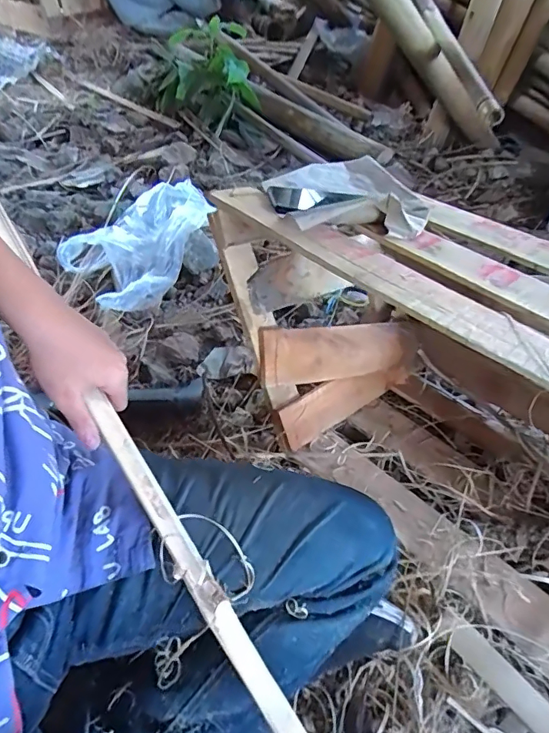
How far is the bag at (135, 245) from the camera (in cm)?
96.4
